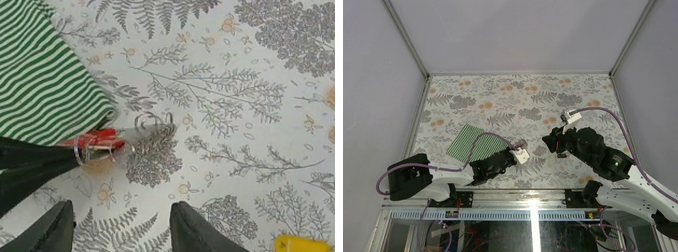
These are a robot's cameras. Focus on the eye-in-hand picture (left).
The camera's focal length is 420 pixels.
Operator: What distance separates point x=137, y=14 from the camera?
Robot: About 50.1 cm
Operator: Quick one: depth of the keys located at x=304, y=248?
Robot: About 37.2 cm
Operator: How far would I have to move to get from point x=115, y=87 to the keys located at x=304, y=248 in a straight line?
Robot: About 24.9 cm
